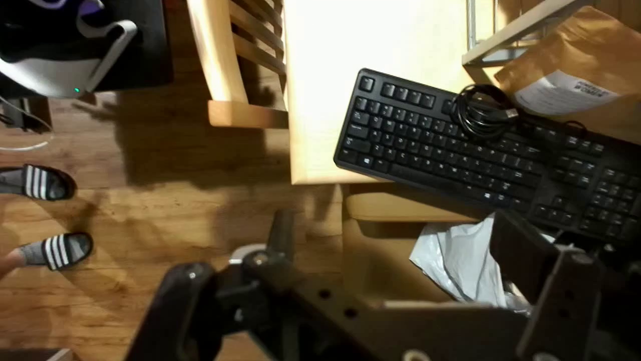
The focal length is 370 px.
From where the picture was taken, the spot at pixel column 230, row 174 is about 1.367 m away.
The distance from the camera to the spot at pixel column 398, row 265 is 0.848 m.
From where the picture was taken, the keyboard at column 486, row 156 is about 0.524 m away.
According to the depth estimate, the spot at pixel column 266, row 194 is 1.375 m from the camera.
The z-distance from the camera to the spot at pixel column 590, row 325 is 0.082 m.
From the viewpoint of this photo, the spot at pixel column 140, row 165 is 1.371 m away.
